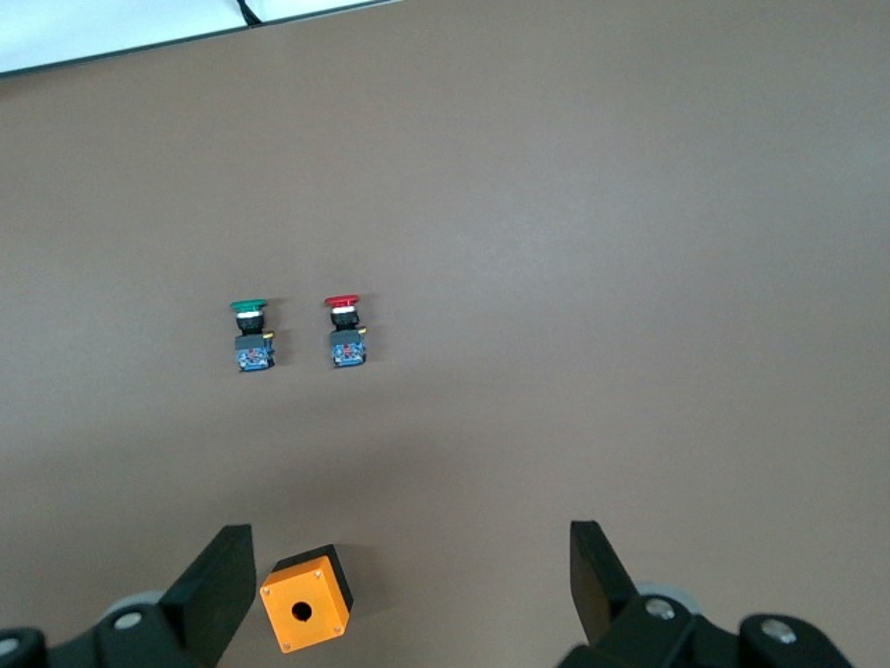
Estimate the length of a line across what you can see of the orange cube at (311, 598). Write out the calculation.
Physical span ≈ 8.7 cm
Opposite edges: (267, 615), (345, 586)
Span in the image = √((345 - 267)² + (615 - 586)²) = 83 px
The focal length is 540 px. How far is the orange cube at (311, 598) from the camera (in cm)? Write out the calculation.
Distance from the camera = focal length · physical span / span in the image = 540 · 8.7 / 83 = 56.6 cm
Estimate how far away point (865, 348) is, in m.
0.623
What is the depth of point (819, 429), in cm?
62.9
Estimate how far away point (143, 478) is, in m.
0.630
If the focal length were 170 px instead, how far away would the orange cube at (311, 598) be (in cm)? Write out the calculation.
Distance from the camera = focal length · physical span / span in the image = 170 · 8.7 / 83 = 17.8 cm
